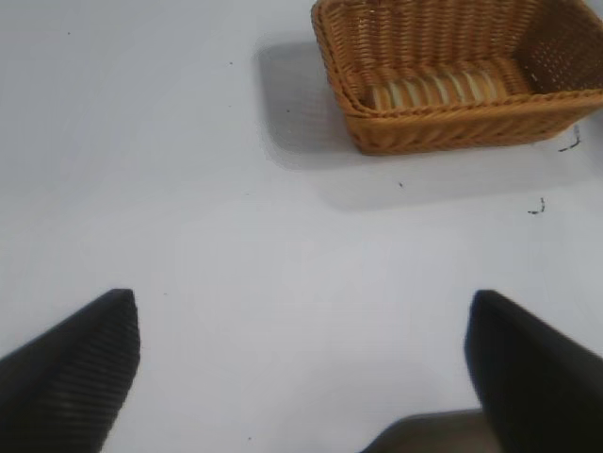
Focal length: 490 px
Distance, the spot at pixel (70, 51) to the spot at pixel (377, 75), in cm? Answer: 32.2 centimetres
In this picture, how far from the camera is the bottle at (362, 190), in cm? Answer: I can't answer that: there isn't a bottle in the photo.
Find the basket and give the pixel. Answer: (444, 131)
How far is the spot at pixel (141, 427) from the spot at pixel (381, 50), in cm? Answer: 39.3 centimetres
